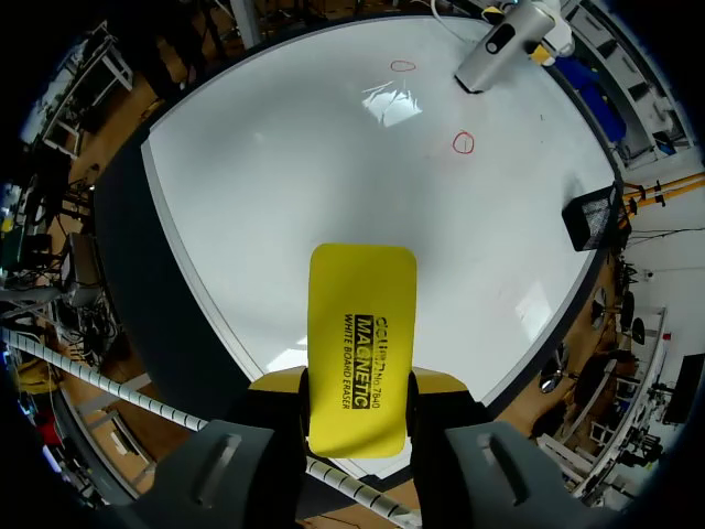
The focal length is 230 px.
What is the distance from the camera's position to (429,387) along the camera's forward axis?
82 millimetres

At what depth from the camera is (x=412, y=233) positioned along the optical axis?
8.58 inches

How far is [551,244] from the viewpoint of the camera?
23.7 cm

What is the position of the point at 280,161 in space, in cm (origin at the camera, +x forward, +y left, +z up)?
(21.0, 8.0, 11.1)

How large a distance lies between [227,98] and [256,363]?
1.075 ft

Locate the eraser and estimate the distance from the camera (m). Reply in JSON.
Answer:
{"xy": [359, 347], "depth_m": 0.092}

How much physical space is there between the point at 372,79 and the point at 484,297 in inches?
11.73

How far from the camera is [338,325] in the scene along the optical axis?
93 mm

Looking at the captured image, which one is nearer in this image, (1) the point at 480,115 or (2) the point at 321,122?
(2) the point at 321,122

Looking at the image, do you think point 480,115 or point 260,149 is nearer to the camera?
point 260,149

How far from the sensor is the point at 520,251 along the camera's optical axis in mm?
230

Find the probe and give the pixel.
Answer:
(496, 53)

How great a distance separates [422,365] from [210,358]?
221mm

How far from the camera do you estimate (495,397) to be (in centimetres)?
22.1

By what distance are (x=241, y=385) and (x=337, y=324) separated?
0.184 metres

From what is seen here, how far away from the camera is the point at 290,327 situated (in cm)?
20.3

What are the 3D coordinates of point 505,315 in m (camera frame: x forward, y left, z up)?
(0.224, -0.168, -0.053)

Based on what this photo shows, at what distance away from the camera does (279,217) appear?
0.680 feet

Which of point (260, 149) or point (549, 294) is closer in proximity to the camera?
point (260, 149)
